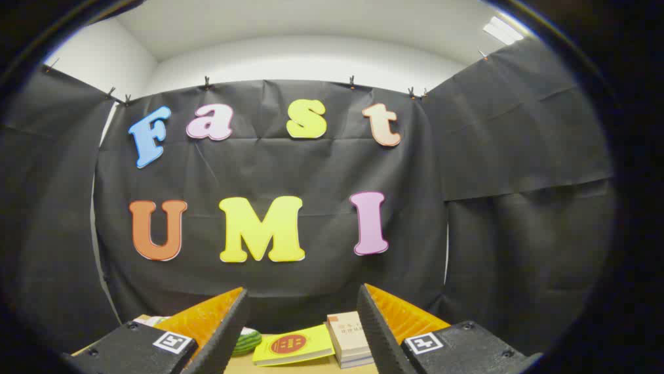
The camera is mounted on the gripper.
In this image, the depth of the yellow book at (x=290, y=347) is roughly 47.6 cm.
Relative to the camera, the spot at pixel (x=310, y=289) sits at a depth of 75.5 cm.
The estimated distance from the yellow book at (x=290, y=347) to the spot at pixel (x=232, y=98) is 122.6 cm.
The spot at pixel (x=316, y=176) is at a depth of 87.7 cm.
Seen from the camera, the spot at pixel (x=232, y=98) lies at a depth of 86.9 cm.
